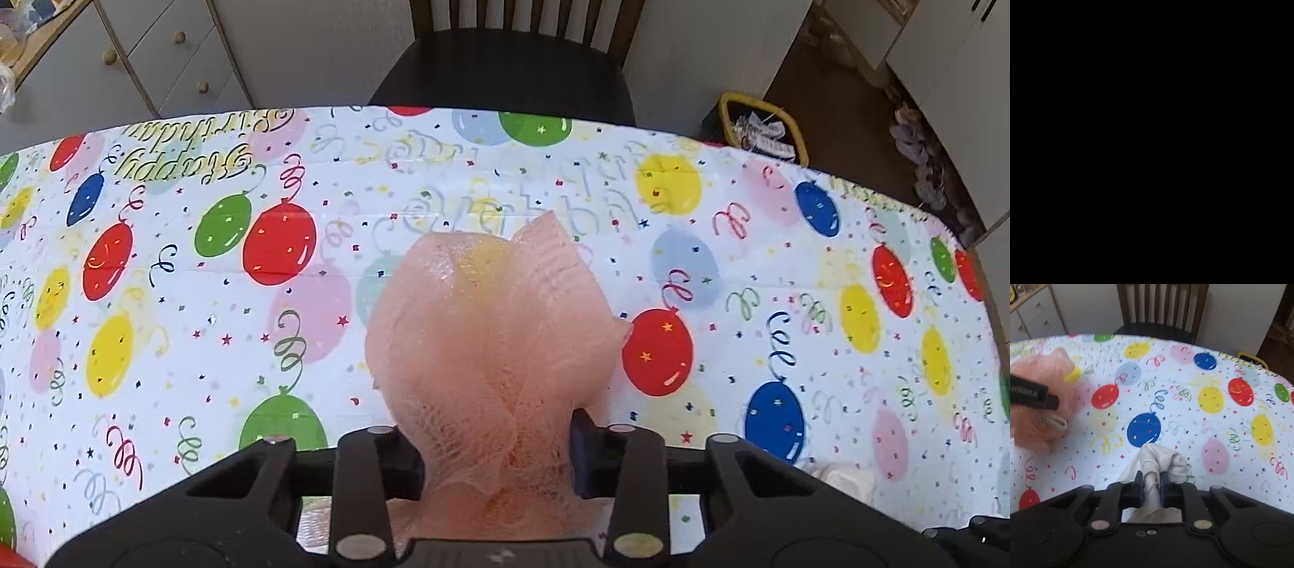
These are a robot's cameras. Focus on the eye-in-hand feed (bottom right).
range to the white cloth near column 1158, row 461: 14.8 cm
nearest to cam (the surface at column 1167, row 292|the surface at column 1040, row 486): The surface at column 1040, row 486
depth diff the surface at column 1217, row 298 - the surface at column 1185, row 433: 46.4 cm
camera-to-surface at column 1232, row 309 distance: 69.0 cm
